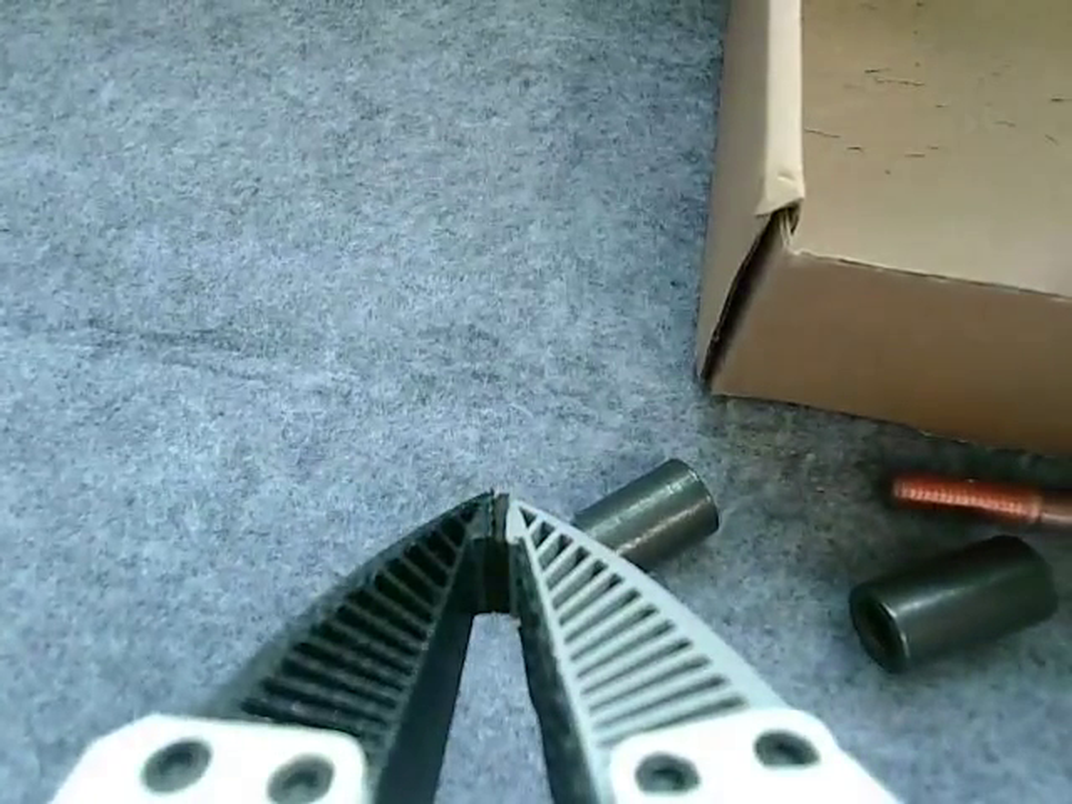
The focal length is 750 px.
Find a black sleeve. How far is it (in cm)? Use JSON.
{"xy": [652, 511], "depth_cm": 14.9}
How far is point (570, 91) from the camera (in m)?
0.216
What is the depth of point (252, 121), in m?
0.214
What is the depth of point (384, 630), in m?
0.093
